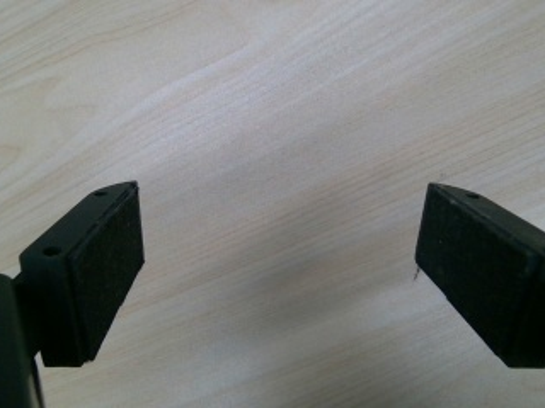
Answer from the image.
Operator: What distance is the surface at (516, 67) from the camera at? [meters] Format: JSON
Robot: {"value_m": 0.142}
Operator: Looking at this photo, what's the depth of the surface at (108, 242)? [meters] Format: JSON
Robot: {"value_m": 0.085}
Operator: Tell me the distance between the camera and the surface at (152, 187). [meters] Format: JSON
Robot: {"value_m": 0.157}
